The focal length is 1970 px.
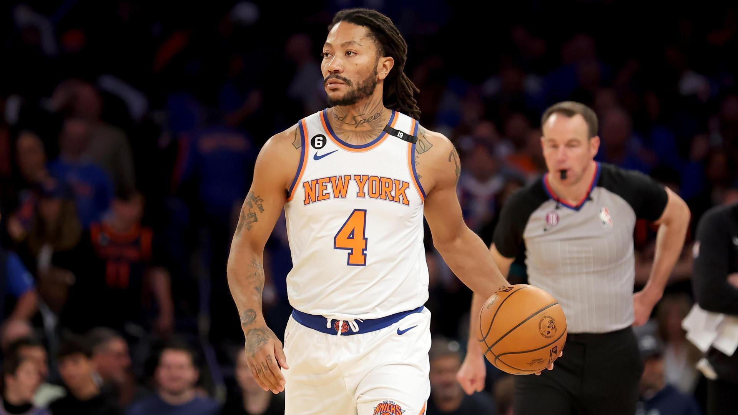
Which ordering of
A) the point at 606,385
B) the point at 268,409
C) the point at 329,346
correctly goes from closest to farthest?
the point at 329,346
the point at 606,385
the point at 268,409

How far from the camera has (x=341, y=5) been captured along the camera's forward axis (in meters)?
26.8

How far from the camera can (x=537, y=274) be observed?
11.3 metres

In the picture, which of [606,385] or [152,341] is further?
[152,341]

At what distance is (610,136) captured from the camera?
866 inches

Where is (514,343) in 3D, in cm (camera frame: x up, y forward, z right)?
(-64, 923, 68)

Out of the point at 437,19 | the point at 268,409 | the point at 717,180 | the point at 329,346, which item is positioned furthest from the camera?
the point at 437,19

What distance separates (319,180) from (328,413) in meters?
1.02

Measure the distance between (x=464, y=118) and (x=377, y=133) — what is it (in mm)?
14435

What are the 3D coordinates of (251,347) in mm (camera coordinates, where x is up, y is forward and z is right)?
(-578, 8109, -483)

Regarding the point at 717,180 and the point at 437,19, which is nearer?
the point at 717,180

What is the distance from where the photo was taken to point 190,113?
22.6 m

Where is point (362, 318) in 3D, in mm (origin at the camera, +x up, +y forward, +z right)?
(-484, 8586, -29)

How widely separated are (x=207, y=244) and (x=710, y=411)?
28.2 ft

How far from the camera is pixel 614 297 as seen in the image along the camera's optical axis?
11016 millimetres

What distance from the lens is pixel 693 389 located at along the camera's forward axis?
57.5ft

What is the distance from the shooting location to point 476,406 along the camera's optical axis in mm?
15414

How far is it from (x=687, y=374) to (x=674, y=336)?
1.24 ft

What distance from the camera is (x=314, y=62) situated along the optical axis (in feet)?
79.7

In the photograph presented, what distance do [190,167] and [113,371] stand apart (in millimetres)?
4177

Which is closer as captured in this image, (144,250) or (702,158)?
(144,250)

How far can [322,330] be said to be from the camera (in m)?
8.68

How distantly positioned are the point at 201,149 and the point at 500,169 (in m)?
3.35
